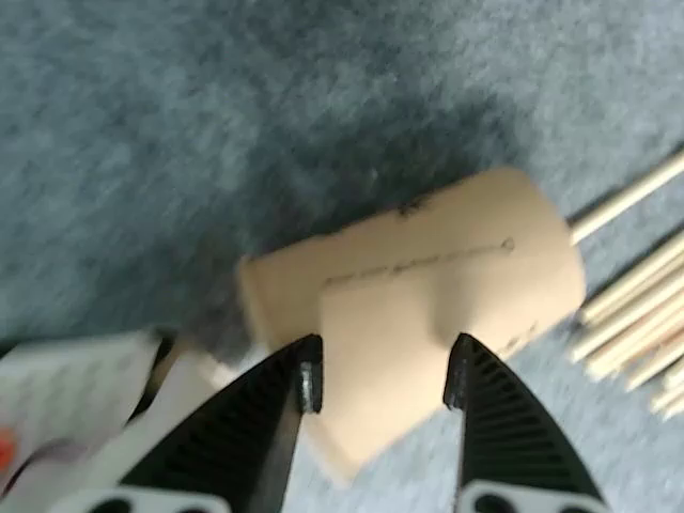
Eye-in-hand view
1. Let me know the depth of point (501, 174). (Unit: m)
0.156
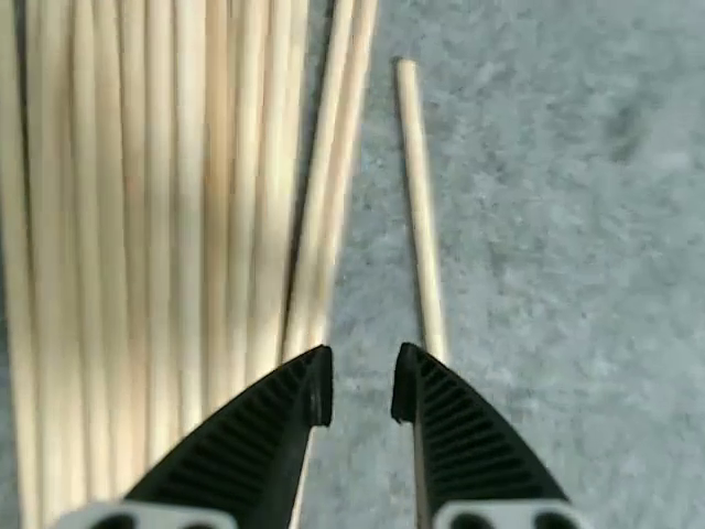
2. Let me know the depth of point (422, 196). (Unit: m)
0.156
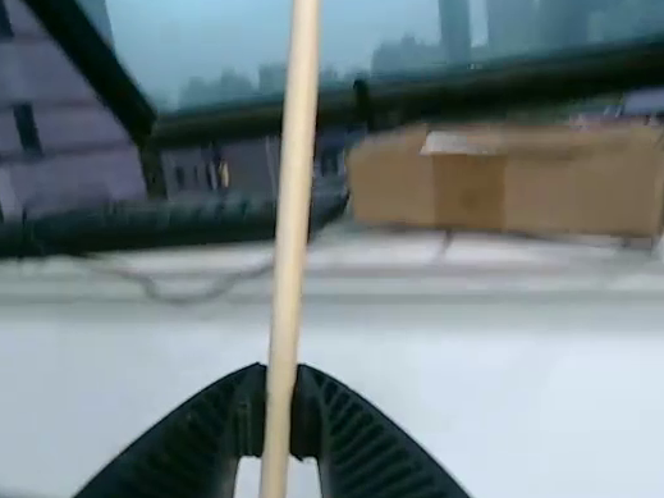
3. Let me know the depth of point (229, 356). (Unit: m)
0.444
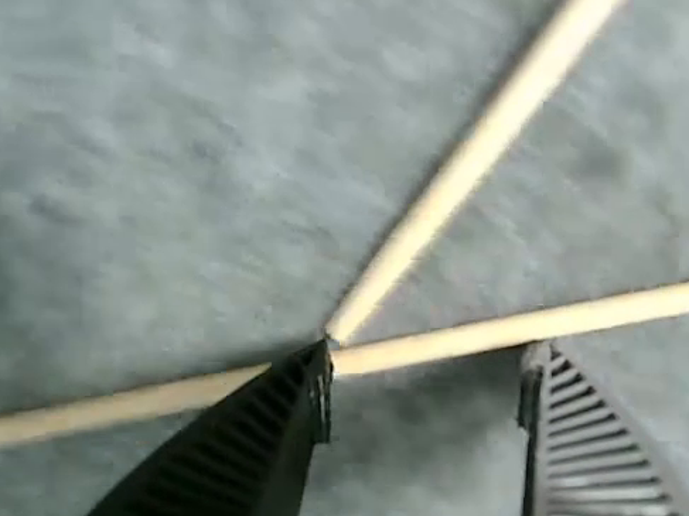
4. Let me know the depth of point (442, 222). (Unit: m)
0.129
